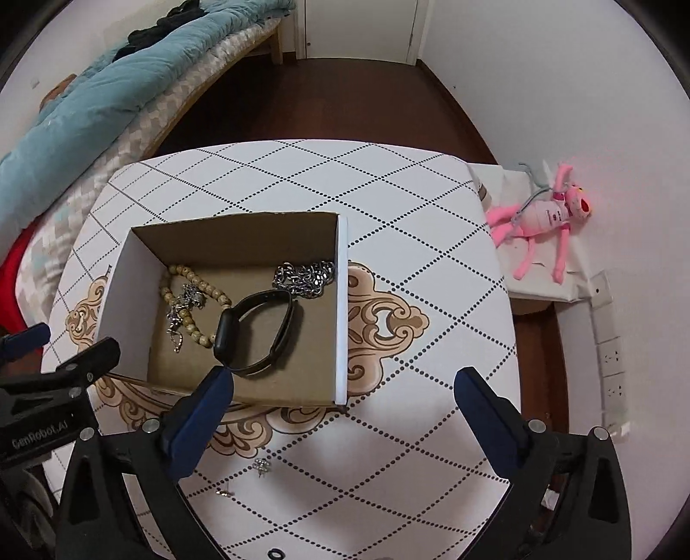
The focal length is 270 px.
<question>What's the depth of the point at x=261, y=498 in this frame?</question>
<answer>155 mm</answer>
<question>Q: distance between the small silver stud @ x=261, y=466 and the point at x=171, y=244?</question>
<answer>193 mm</answer>
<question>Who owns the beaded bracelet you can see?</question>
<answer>I can't tell from the photo.</answer>
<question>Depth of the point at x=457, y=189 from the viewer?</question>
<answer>283 mm</answer>
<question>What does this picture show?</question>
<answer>An open cardboard box holding a beaded bracelet, a black wristband and silver chain jewelry sits on a patterned table, with gripper fingers in the foreground.</answer>
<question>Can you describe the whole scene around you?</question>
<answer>I'm looking down at a table with a white cover patterned with dotted diamonds and a brown ornamental design, where an open box holds jewelry and a black wristband, and a few tiny items lie nearby. A bed with blue bedding is on the left, and a pink plush toy lies on a white surface by the wall on the right. Behind the table, a dark reddish-brown floor leads to a white door.</answer>
